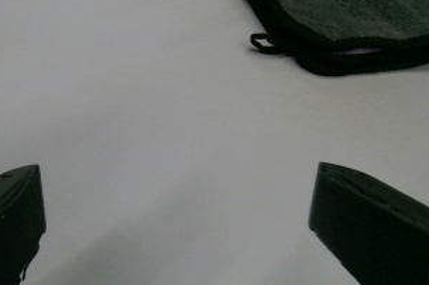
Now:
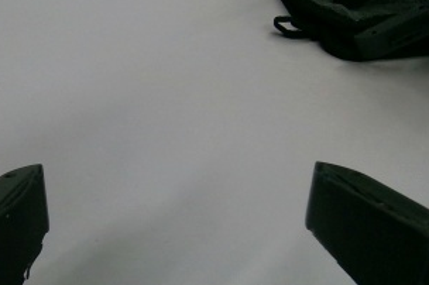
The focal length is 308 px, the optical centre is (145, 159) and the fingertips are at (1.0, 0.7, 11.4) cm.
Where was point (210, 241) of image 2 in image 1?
[203, 246]
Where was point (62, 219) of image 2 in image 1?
[56, 224]
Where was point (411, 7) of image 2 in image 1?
[381, 26]
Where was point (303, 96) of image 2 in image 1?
[281, 109]
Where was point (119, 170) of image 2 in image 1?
[109, 174]
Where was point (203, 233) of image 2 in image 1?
[196, 237]
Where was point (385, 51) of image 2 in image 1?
[356, 66]
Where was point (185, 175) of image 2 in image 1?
[174, 181]
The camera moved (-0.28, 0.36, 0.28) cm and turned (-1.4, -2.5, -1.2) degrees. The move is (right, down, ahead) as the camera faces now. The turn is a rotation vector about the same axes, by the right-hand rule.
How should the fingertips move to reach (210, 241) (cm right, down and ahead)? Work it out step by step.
In image 1: (203, 246)
Lens distortion: small
With the camera's turn undone = (203, 246) rotated by (1.4, 2.5, 1.2) degrees = (215, 240)
Parallax in x = 215 − 210 = 5 px, too small to triangulate
Depth by eye ≈ 14.0 cm
Right of the camera = (x − centre x) × depth / focal length = (210 − 145) × 14.0 / 308 = 3.0 cm
Down from the camera = (y − centre y) × depth / focal length = (241 − 159) × 14.0 / 308 = 3.7 cm
Offset = (right, down, depth) − fingertips = (3.0, 3.7, 14.0) − (1.0, 0.7, 11.4) = (2.0, 3.0, 2.6) cm
Between the fingers? no
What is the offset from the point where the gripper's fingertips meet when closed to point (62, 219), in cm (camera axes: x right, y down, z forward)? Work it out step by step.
In image 1: (56, 224)
Lens distortion: small
With the camera's turn undone = (56, 224) rotated by (1.4, 2.5, 1.2) degrees = (70, 214)
Parallax in x = 70 − 62 = 8 px, too small to triangulate
Depth by eye ≈ 13.9 cm
Right of the camera = (x − centre x) × depth / focal length = (62 − 145) × 13.9 / 308 = -3.7 cm
Down from the camera = (y − centre y) × depth / focal length = (219 − 159) × 13.9 / 308 = 2.7 cm
Offset = (right, down, depth) − fingertips = (-3.7, 2.7, 13.9) − (1.0, 0.7, 11.4) = (-4.7, 2.0, 2.5) cm
Between the fingers? no
